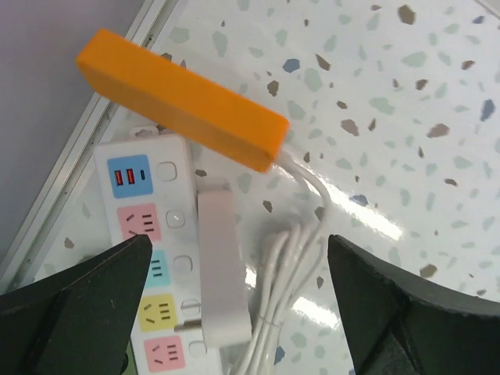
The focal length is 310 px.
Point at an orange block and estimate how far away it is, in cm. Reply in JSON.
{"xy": [139, 80], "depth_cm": 21.5}
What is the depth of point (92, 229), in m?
0.291
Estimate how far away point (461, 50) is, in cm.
28.8
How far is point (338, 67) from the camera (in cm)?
28.4
